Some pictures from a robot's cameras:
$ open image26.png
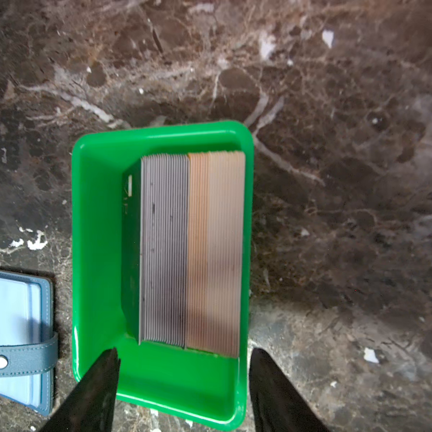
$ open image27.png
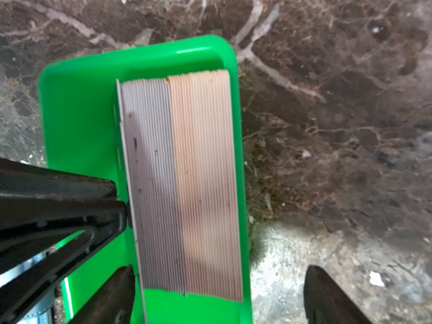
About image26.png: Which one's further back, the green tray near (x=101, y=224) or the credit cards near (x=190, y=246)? green tray
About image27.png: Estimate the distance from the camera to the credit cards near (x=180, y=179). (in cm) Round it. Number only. 10
